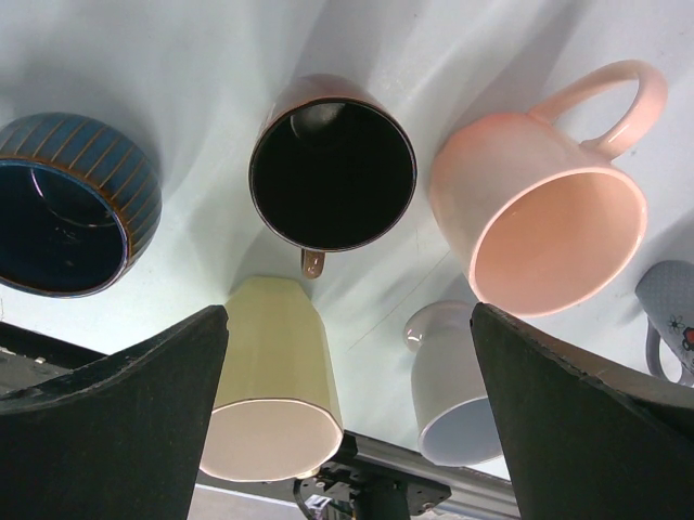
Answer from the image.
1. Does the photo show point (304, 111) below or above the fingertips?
Above.
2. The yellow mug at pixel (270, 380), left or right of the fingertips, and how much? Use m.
0.040 m to the left.
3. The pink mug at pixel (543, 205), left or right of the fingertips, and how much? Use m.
0.123 m to the right.
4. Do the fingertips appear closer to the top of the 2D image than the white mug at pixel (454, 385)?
Yes.
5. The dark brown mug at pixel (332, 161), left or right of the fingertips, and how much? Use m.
0.010 m to the left.
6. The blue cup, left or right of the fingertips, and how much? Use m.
0.161 m to the left.
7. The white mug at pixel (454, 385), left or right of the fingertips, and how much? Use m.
0.068 m to the right.
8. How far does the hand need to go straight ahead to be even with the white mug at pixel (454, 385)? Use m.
0.030 m.
